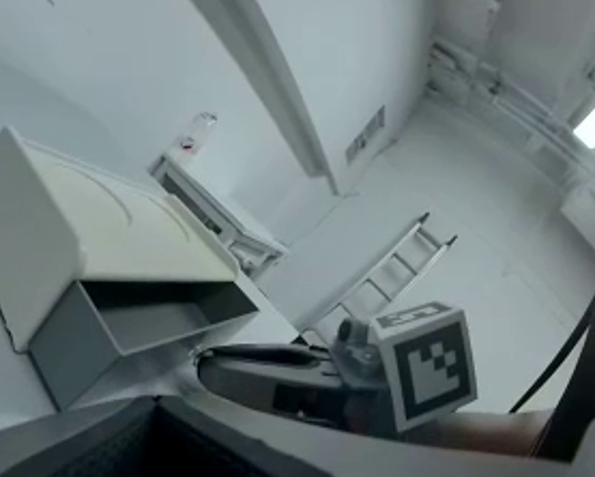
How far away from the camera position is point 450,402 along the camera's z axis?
0.212 meters

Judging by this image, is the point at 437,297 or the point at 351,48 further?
the point at 437,297

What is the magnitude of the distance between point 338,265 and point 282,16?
8.792ft

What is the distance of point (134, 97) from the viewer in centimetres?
110.4

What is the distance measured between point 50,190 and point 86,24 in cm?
104.6

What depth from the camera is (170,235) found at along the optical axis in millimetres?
285

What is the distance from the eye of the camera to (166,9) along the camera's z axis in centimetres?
97.0

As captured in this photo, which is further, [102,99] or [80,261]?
[102,99]

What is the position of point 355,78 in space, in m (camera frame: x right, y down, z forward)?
(0.428, -1.036, 2.141)

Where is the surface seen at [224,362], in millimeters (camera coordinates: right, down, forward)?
(-49, 90, 224)

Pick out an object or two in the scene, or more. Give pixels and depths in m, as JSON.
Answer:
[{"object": "box", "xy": [61, 218], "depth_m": 0.128}]

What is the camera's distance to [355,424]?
209 mm

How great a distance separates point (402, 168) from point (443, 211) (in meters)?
0.611

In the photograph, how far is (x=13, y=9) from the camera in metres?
0.551

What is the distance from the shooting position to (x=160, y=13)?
3.151ft

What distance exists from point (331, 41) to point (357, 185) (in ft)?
7.111

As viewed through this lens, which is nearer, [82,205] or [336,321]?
[82,205]

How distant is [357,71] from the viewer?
2102 millimetres
